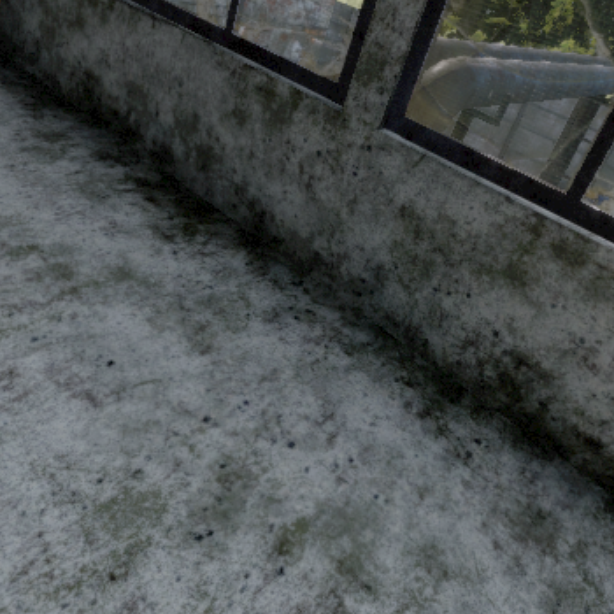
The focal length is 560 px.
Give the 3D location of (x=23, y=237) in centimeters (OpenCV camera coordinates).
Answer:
(-120, -30, 234)

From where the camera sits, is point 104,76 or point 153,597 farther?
point 104,76

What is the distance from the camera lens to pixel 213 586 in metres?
1.50

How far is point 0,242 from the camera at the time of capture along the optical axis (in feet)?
7.45

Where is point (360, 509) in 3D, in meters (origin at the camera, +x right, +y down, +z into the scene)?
(0.16, 0.58, 1.79)

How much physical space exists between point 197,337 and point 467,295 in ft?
3.49

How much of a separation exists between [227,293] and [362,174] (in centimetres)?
78

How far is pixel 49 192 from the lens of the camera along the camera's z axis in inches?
105

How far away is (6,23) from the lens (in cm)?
388

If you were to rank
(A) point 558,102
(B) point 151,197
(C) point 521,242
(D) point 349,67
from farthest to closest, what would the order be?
(A) point 558,102 → (B) point 151,197 → (D) point 349,67 → (C) point 521,242

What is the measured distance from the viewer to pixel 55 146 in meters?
3.06

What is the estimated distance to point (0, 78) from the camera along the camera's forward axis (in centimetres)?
363

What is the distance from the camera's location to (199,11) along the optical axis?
518cm

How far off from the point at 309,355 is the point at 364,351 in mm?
255

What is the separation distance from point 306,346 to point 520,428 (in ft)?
2.90

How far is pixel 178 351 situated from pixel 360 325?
2.76 ft

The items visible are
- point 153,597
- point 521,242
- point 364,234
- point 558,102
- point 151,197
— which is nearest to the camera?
point 153,597

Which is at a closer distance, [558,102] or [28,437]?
[28,437]

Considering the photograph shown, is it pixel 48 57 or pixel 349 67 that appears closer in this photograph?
pixel 349 67

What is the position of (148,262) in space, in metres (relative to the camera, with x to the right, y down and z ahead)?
(-0.70, -0.21, 2.45)

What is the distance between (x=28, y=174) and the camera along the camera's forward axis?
2.75m

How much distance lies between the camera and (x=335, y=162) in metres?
2.43

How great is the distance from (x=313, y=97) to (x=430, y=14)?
629 mm
